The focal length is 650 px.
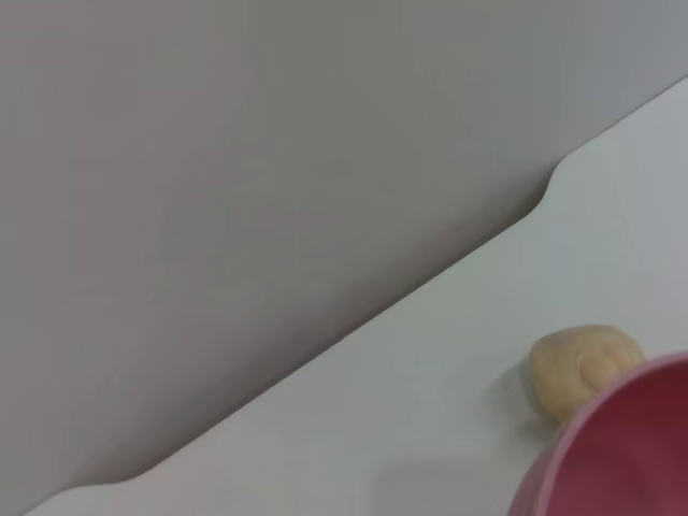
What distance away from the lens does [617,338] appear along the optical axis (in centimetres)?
33.5

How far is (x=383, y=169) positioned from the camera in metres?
0.386

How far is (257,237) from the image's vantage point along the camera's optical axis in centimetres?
36.3

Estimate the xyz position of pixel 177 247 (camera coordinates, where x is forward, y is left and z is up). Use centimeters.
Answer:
(33.7, 8.2, 0.7)

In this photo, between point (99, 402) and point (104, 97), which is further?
point (99, 402)

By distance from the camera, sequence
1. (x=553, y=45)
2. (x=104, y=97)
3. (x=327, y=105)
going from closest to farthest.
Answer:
(x=104, y=97)
(x=327, y=105)
(x=553, y=45)

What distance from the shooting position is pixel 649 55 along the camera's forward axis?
465 millimetres

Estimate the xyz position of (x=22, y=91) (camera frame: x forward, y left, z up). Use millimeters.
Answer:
(252, 120, 64)

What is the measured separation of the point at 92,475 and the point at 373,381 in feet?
0.599

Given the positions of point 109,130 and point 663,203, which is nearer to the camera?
point 109,130

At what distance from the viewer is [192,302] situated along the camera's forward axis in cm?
36.7

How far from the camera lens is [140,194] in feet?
1.007

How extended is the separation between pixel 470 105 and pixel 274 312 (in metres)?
0.174

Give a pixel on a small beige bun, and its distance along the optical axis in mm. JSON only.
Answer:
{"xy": [581, 369], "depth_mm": 328}

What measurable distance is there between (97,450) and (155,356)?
7.4 centimetres

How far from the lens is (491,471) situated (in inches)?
13.47

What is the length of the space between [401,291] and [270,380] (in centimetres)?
11.2

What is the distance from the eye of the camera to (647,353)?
14.35 inches
